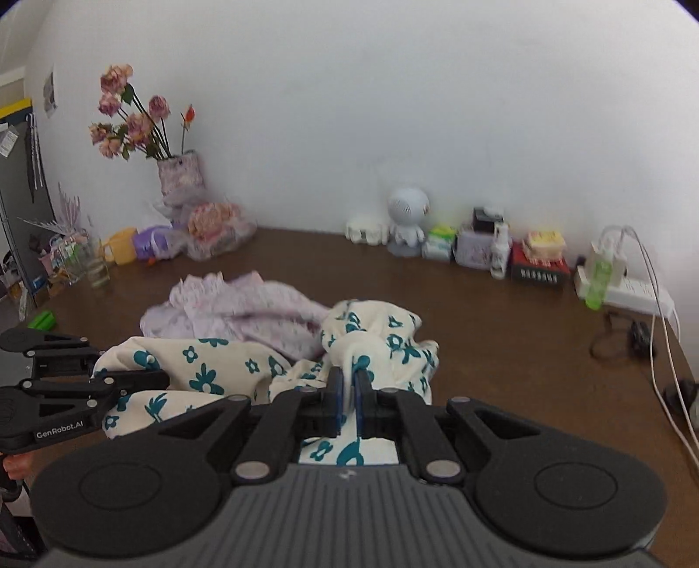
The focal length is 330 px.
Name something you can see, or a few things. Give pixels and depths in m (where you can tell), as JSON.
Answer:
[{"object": "yellow mug", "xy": [120, 251], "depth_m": 0.740}, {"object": "flowered garment", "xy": [219, 363]}, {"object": "glass", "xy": [98, 271]}, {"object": "pink garment", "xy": [245, 306], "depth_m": 0.397}]

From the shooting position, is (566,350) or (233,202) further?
(233,202)

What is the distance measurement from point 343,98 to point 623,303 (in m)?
0.675

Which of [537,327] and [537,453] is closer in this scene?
[537,453]

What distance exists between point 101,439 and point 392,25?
82.6 cm

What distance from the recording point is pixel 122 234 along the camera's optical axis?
0.750 meters

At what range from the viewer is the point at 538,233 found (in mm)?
543

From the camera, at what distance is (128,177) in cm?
112.4

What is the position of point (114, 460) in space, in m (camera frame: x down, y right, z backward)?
(0.034, -0.048, -0.048)

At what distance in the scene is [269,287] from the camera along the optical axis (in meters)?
0.458

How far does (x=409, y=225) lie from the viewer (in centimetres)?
62.5

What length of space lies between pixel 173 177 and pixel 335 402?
3.057ft

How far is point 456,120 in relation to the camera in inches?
20.77

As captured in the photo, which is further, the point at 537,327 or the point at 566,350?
the point at 537,327

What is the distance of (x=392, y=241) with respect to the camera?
2.215 feet

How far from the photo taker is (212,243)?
27.91 inches

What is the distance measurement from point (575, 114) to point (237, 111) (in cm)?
76.8

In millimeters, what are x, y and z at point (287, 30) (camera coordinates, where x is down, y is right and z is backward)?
(-595, -138, -545)
